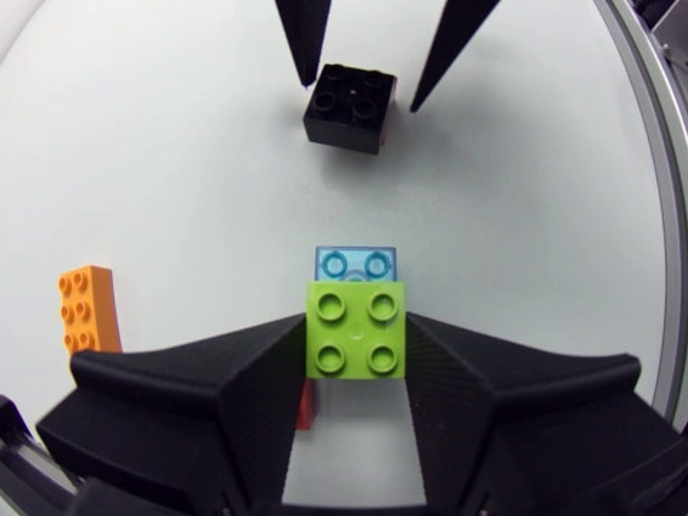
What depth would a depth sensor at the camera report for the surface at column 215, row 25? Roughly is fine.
0.18m

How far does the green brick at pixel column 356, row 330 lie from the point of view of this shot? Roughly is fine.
0.11m

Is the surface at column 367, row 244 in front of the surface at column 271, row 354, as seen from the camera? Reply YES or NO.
NO

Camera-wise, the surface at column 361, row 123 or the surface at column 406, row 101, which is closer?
the surface at column 361, row 123

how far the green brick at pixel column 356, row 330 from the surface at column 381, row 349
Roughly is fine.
0.01m

